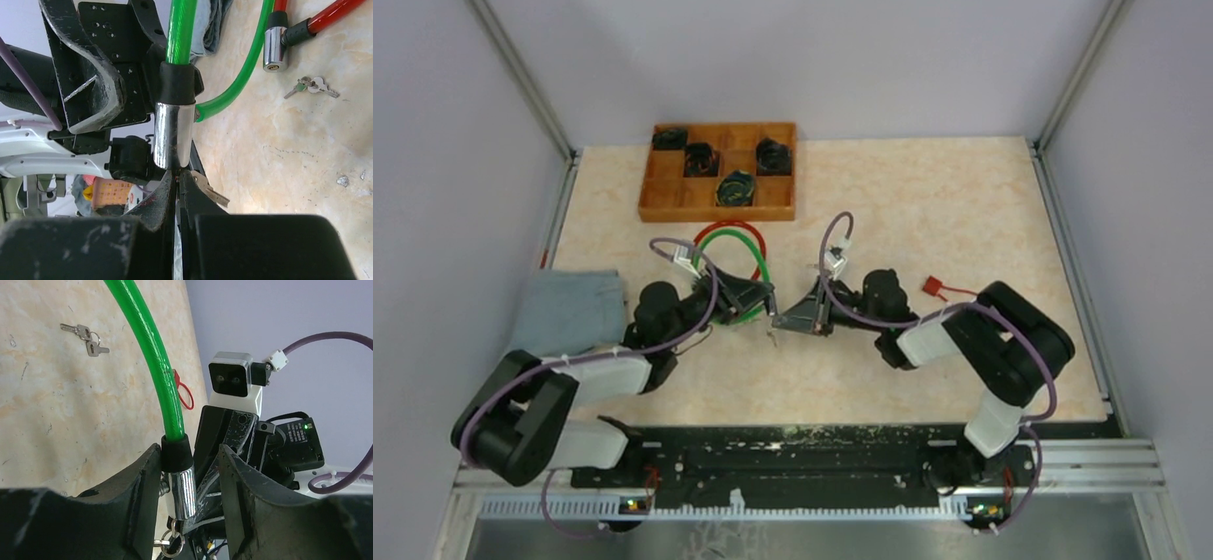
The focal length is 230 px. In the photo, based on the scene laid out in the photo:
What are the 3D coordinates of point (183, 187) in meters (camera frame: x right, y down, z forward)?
(-0.001, 0.021, 0.108)

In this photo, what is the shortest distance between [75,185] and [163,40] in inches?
34.95

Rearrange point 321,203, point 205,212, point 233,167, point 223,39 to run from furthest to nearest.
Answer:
point 223,39 → point 233,167 → point 321,203 → point 205,212

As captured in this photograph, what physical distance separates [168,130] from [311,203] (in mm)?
147

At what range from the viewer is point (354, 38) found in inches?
6.83

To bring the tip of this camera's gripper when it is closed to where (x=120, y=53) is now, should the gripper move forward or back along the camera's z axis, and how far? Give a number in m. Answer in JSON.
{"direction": "forward", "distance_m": 0.035}

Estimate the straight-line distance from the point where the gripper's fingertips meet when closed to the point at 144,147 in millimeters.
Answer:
317

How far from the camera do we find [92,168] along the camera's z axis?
41.9cm

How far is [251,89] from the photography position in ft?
0.976

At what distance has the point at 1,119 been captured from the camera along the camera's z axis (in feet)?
1.073

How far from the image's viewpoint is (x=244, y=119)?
302mm

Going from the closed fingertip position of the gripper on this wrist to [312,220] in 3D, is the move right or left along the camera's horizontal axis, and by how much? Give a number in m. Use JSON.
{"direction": "right", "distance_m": 0.023}

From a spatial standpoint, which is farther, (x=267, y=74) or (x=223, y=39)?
(x=223, y=39)

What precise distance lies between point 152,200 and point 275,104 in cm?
20.4

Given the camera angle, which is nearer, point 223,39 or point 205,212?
point 205,212

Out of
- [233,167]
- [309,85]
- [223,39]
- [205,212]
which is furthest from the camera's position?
[223,39]

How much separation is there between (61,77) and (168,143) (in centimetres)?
9.6

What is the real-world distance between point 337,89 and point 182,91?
0.141m

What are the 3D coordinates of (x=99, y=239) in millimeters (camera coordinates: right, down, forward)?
(-12, 14, 32)

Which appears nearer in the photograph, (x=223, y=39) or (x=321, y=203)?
(x=321, y=203)

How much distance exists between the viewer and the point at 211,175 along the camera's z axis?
0.372 metres

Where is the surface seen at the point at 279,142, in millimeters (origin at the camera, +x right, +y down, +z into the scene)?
(96, 0, 236)

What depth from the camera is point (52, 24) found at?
5.67 inches

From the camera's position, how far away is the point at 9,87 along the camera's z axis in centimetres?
22.4

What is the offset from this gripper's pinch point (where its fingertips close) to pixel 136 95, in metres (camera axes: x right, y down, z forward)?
(-0.037, -0.058, 0.038)

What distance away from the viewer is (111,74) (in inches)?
4.27

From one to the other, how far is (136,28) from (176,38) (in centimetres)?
10.3
